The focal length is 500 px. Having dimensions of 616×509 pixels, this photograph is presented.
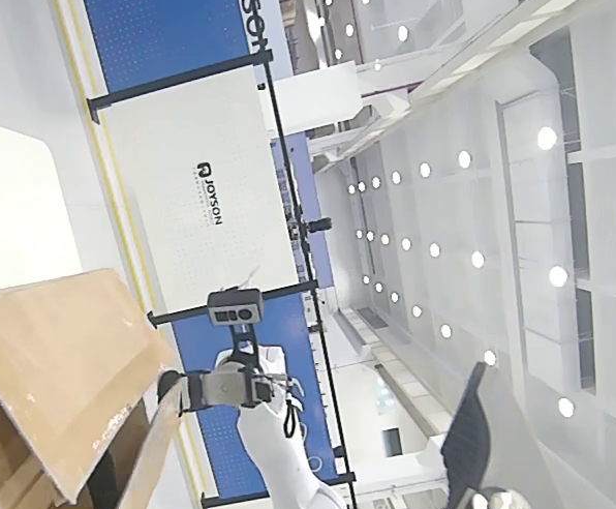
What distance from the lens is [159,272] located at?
10.435ft

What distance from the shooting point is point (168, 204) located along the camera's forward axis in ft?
10.280

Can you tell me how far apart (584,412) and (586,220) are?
197.9 centimetres

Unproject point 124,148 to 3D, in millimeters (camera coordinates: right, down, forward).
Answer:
(-1129, -659, 3089)

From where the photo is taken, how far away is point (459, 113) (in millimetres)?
6864

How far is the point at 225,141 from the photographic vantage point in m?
3.135

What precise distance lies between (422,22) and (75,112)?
5.079 metres

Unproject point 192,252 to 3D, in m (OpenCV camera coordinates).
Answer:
(-0.737, -0.016, 3.184)

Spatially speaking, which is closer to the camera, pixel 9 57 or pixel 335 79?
pixel 9 57

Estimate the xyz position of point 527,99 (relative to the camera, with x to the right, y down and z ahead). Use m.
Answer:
(2.257, -1.571, 5.789)

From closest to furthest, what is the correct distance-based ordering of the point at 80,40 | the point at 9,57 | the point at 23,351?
the point at 23,351
the point at 9,57
the point at 80,40

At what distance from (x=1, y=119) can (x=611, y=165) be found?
193.16 inches

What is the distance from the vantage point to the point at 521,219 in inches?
236.42

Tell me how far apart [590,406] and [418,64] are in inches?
166.89

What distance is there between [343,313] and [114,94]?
5332 millimetres

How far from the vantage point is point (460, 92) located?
679.3 cm

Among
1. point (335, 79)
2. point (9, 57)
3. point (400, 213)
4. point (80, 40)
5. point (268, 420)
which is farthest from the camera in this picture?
point (400, 213)

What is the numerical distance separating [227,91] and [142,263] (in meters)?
1.164

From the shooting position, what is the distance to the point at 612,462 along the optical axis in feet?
16.504

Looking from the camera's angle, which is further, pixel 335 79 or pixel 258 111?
pixel 335 79

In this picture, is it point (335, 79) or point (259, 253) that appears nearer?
point (259, 253)

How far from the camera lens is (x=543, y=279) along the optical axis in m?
5.773

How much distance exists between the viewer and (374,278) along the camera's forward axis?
803.0cm
